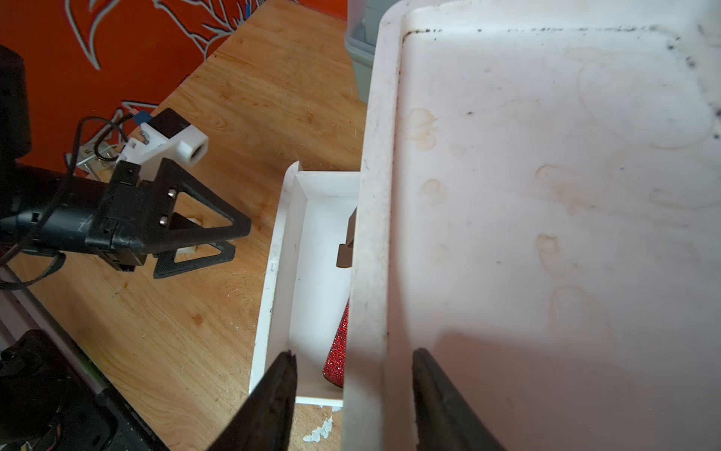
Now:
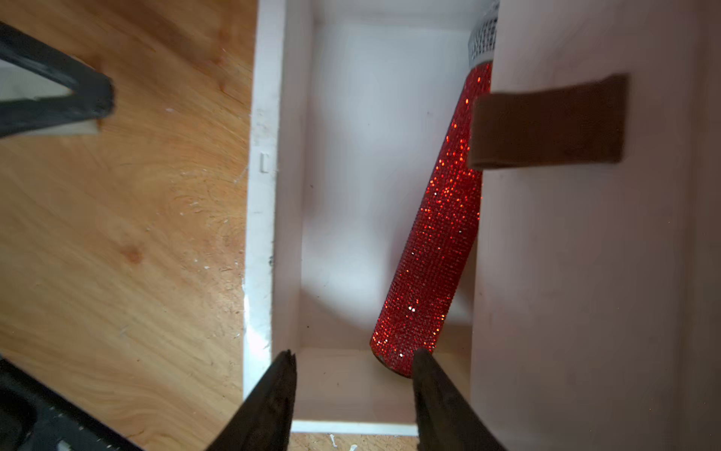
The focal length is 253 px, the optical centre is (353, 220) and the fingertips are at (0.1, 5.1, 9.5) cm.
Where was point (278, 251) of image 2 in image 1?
[275, 306]
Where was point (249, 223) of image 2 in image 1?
[263, 293]
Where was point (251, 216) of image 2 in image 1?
[264, 291]
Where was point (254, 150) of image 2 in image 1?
[269, 262]
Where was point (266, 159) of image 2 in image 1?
[274, 265]
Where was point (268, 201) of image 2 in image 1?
[272, 283]
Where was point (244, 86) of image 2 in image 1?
[270, 228]
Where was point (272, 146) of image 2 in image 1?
[277, 259]
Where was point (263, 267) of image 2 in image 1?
[266, 313]
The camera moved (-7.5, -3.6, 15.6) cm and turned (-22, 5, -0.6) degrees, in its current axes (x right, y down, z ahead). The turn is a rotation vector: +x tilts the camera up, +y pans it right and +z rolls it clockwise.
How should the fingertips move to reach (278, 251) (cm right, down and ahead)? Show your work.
Same point in image 1: (275, 306)
Lens distortion: small, but non-square pixels can throw off triangulation
Estimated depth ≈ 13.1 cm
Right of the camera = (x - centre x) * depth / focal length = (278 - 353) * 13.1 / 253 = -3.9 cm
Down from the camera = (y - centre y) * depth / focal length = (251 - 220) * 13.1 / 253 = 1.6 cm
Offset = (right, down, depth) - fingertips = (-3.9, 1.6, 13.1) - (0.1, 5.1, 9.5) = (-4.0, -3.5, 3.6) cm
Between the fingers? no
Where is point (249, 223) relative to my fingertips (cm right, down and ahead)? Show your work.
Same point in image 1: (263, 293)
Lens distortion: small, but non-square pixels can throw off triangulation
Estimated depth ≈ 12.2 cm
Right of the camera = (x - centre x) * depth / focal length = (249 - 353) * 12.2 / 253 = -5.0 cm
Down from the camera = (y - centre y) * depth / focal length = (223 - 220) * 12.2 / 253 = 0.1 cm
Offset = (right, down, depth) - fingertips = (-5.0, 0.1, 12.2) - (0.1, 5.1, 9.5) = (-5.1, -5.0, 2.7) cm
Between the fingers? no
